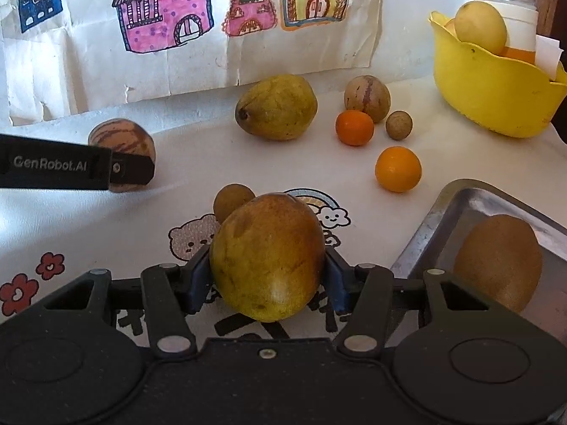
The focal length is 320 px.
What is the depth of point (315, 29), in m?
0.287
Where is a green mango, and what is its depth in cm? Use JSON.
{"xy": [277, 112], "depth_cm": 24.2}
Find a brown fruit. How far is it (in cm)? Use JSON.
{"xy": [498, 263], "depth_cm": 12.6}
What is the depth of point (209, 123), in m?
0.289
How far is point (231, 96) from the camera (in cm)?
29.2
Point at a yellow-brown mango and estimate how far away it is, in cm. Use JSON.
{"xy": [267, 261], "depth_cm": 11.0}
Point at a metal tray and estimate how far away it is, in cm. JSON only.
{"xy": [447, 219], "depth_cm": 19.3}
